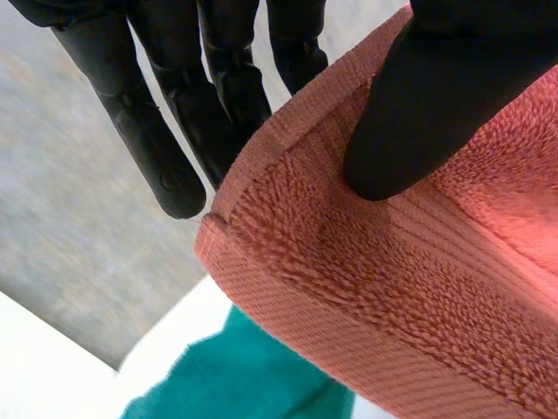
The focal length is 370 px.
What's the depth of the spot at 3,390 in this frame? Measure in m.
Depth: 0.434 m.
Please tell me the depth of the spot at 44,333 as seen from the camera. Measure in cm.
I'd estimate 58.3 cm.
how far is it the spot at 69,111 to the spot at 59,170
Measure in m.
I get 0.095 m.
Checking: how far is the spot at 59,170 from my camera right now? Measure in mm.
It's 586 mm away.
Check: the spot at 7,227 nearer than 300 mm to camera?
No.
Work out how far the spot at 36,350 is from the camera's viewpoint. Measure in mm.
534 mm.
